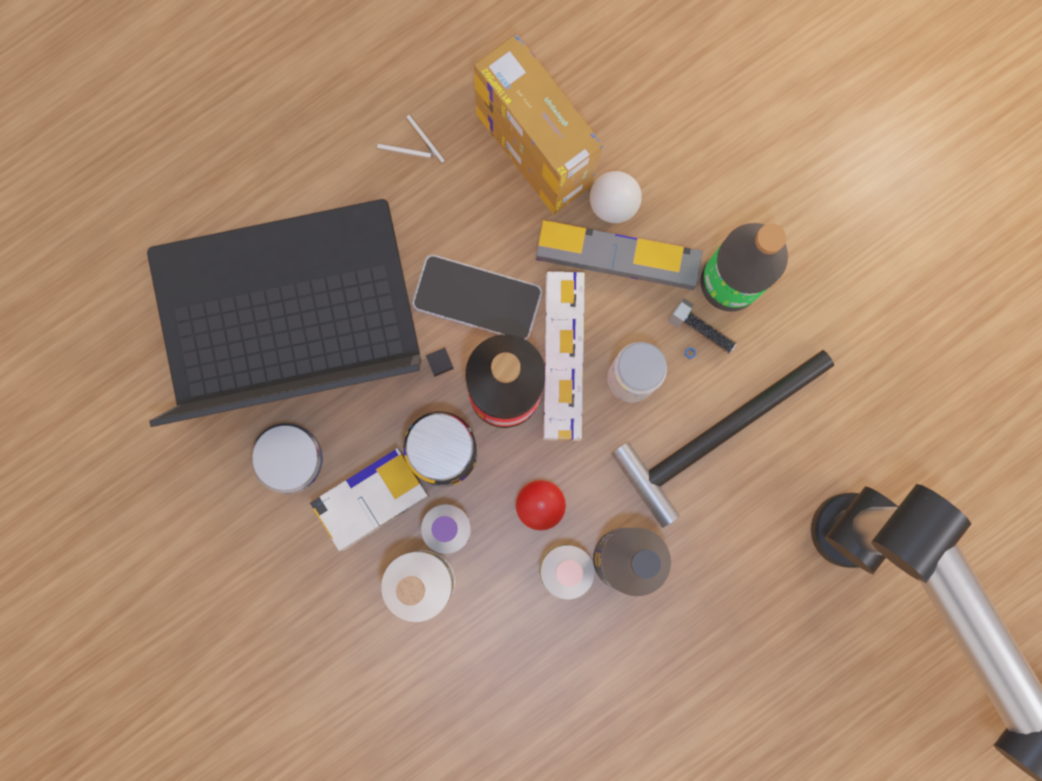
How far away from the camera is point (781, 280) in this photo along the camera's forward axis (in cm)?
199.1

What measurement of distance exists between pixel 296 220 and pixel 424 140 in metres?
0.19

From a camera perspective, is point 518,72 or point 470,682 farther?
point 470,682

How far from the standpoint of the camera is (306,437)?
1930 mm

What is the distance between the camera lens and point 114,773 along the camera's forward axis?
6.322 ft

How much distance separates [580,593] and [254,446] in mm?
431

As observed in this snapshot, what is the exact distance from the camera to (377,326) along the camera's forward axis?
6.448 ft

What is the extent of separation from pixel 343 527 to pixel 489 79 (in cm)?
54.5

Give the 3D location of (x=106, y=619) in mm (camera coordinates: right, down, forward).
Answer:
(-503, 278, 1943)

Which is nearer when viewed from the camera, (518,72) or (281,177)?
(518,72)

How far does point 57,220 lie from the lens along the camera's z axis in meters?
1.98

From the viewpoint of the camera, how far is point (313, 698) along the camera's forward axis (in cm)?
193.8

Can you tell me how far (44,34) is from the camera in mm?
2005

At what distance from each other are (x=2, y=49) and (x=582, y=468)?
89.4 cm

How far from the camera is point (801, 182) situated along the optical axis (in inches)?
78.82

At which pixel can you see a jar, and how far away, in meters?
(636, 371), 1.829 meters

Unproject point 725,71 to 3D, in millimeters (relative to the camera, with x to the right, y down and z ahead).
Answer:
(257, -401, 2013)
